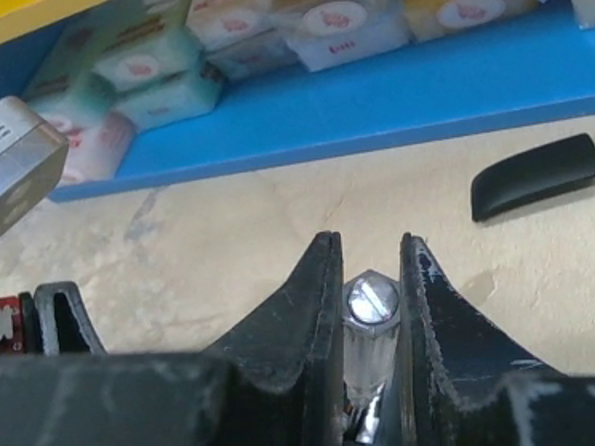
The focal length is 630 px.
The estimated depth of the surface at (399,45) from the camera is 33.6cm.
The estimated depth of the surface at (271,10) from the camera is 32.6cm.
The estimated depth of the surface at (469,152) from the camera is 29.0cm.
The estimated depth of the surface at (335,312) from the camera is 10.2cm.
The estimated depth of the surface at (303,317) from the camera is 9.8cm.
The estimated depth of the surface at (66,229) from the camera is 46.5cm.
